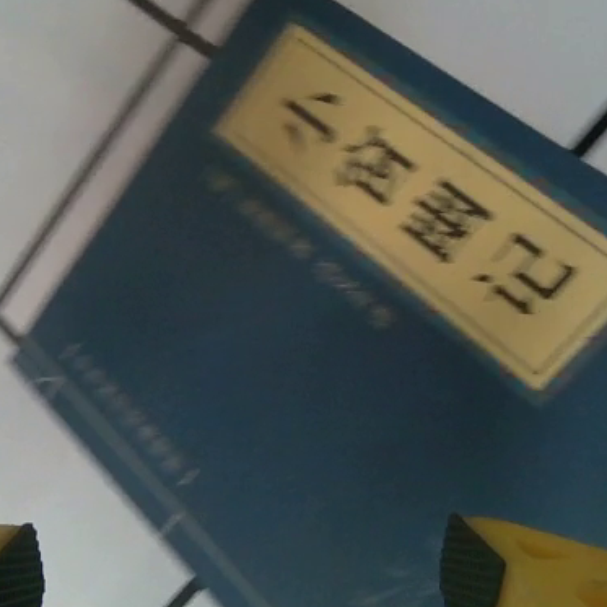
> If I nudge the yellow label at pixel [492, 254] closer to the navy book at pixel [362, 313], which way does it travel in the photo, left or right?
left
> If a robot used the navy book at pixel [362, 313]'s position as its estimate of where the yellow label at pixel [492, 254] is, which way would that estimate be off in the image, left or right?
left
